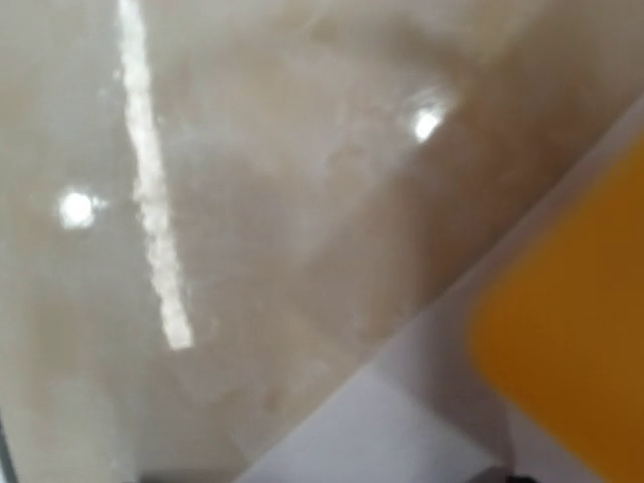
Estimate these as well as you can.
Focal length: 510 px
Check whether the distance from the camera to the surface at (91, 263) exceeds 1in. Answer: Yes
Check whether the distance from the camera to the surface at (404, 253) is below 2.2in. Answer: No
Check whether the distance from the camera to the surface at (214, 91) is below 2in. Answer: No
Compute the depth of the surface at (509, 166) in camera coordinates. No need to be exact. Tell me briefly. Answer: Depth: 4in.
